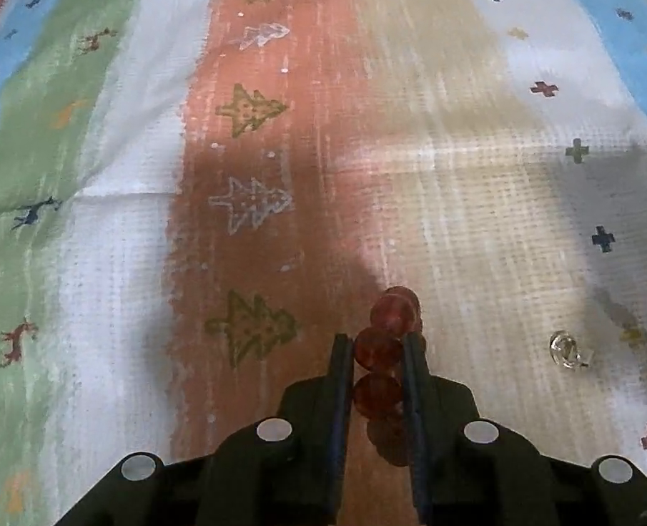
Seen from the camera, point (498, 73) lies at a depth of 26 centimeters.
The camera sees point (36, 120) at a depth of 26 centimeters.
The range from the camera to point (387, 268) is 21 centimeters.
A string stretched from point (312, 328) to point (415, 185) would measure 9 centimeters.
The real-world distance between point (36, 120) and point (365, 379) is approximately 30 centimeters.
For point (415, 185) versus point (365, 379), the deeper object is point (415, 185).
